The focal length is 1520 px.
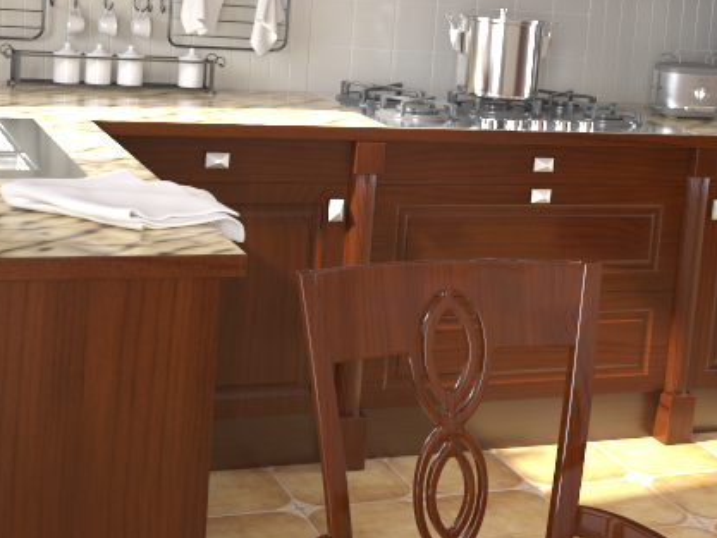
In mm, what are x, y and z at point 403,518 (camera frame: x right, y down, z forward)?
(100, 539, 3346)

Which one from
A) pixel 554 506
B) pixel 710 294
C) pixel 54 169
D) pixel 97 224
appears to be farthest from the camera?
pixel 710 294

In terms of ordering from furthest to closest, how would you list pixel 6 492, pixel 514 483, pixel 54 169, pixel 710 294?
pixel 710 294, pixel 514 483, pixel 54 169, pixel 6 492

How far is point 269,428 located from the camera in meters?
3.58

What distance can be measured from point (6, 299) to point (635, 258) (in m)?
2.10

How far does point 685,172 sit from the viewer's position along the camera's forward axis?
12.4 feet

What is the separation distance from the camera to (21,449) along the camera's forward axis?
2.07 m

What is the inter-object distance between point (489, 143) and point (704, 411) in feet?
3.29

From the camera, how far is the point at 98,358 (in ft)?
6.81

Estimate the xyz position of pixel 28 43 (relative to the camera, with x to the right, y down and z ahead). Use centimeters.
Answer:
(-79, -54, 375)

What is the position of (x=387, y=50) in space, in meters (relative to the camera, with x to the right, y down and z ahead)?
(0.08, -0.58, 4.05)

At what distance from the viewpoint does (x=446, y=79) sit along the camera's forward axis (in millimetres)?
4125

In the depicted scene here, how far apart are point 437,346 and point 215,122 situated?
783 mm

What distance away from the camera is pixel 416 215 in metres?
3.56

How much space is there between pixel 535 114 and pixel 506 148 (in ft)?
0.89

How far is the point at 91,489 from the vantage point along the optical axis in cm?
212

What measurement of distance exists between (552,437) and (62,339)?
6.64 ft

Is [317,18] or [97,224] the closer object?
[97,224]

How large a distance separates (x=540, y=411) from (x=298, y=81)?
106 cm

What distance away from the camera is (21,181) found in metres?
2.29

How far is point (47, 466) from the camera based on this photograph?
2090mm

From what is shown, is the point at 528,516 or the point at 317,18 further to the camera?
the point at 317,18
